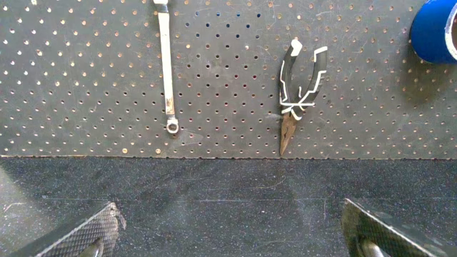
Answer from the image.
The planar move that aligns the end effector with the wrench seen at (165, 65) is 0.094 metres left and 0.012 metres up.
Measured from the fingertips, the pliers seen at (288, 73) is 0.267 metres away.
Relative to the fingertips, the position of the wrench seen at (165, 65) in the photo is higher.
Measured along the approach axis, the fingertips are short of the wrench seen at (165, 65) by 0.240 metres.
